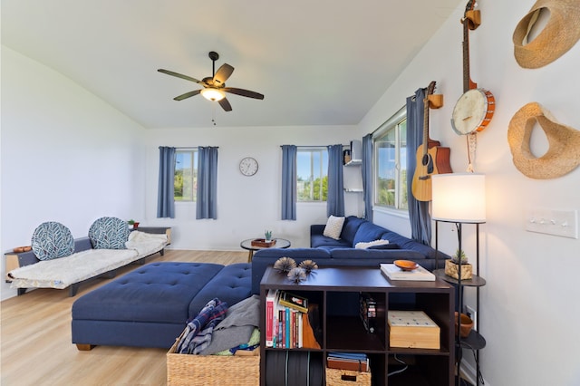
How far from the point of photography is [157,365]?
5.30 ft

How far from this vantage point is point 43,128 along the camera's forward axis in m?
3.08

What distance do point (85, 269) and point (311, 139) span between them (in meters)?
4.01

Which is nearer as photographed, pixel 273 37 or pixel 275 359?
pixel 275 359

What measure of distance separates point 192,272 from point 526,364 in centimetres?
241

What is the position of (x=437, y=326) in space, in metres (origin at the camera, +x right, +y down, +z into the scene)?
(0.79, 0.72, 1.25)

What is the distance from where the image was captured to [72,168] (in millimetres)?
3490

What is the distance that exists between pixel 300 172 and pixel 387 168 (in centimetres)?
187

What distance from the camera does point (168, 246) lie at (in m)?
4.86

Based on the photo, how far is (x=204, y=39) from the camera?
2.54 metres

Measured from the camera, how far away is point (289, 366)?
129cm

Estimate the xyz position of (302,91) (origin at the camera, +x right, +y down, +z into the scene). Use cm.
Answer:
(19, -153, 352)

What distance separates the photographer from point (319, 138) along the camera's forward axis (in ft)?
15.5

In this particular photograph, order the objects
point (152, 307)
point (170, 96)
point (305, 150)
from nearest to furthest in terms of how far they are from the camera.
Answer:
point (152, 307) < point (170, 96) < point (305, 150)

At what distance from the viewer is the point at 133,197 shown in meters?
4.71

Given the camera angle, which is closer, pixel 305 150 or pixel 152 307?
pixel 152 307

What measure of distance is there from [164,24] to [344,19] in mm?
1820

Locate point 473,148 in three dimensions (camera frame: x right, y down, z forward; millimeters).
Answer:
(1201, -294, 1518)

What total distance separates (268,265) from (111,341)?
1.30m

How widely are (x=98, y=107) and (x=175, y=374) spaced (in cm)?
444

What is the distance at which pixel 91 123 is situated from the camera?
3.81 meters

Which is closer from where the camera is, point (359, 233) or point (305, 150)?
point (359, 233)

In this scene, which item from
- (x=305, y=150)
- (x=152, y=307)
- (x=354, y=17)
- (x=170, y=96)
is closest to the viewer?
(x=152, y=307)
